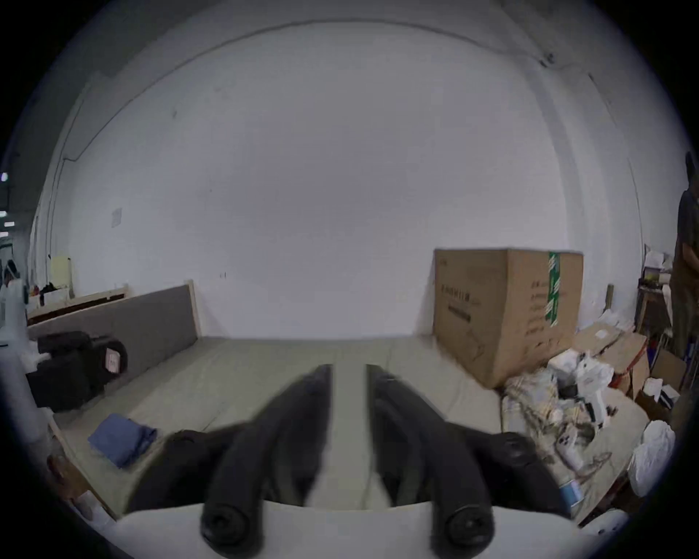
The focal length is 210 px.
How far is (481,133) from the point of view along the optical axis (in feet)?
3.175

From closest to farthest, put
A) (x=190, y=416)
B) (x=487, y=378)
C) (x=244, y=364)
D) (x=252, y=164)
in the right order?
(x=190, y=416)
(x=487, y=378)
(x=244, y=364)
(x=252, y=164)

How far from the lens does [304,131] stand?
1.001 meters

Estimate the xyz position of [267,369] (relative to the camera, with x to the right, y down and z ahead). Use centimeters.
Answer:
(-35.7, 38.6, 79.5)

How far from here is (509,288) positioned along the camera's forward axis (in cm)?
51.9

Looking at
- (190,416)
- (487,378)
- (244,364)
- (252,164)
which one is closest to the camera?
(190,416)

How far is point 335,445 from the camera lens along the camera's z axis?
0.417 meters

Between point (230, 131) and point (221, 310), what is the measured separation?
1.189m

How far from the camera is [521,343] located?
538 mm

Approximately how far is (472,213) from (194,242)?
5.748 feet

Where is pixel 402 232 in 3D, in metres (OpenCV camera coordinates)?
(0.289, -0.260, 1.082)

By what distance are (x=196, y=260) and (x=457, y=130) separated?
6.172ft

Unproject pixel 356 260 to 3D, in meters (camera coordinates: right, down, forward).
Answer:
(0.035, -0.104, 1.102)

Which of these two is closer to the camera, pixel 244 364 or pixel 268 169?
pixel 244 364

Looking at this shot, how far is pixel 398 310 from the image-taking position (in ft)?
3.735

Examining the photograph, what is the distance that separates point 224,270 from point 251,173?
60.8 centimetres

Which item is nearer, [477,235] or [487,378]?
[487,378]

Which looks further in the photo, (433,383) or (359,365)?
(359,365)

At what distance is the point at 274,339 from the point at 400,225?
969 millimetres

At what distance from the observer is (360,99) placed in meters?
0.962

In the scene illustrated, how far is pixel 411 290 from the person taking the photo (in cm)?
112.6

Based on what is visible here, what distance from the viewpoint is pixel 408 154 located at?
1016 mm

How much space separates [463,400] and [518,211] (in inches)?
49.25
